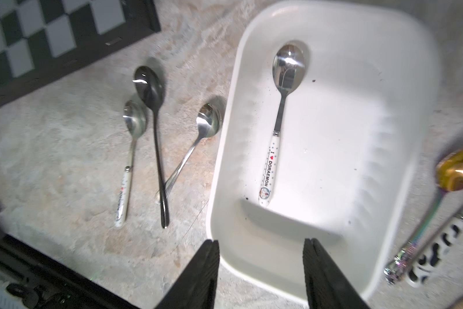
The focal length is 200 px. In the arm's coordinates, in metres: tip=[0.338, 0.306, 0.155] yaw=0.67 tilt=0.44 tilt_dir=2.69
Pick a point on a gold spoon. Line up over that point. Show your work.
Gold spoon: at (461, 168)
Where the gripper would land: (280, 175)
Gap right in the picture ≈ 0.174 m
Gap up in the picture ≈ 0.019 m
Picture right, in the arm's axes = (cos(yaw), sin(yaw)) = (cos(0.67), sin(0.67)) = (0.784, 0.621)
Picture up, in the arm's axes = (-sin(yaw), cos(yaw)) = (-0.621, 0.784)
Move = gap right × picture right + gap up × picture up = 0.174 × (0.784, 0.621) + 0.019 × (-0.621, 0.784) = (0.125, 0.123) m
Goal = tip + move = (0.338, 0.306) + (0.125, 0.123) = (0.463, 0.429) m
Length of the move = √(0.125² + 0.123²) = 0.175 m
Lined up before the move (within 0.02 m)? 0.175 ≥ 0.02, so no
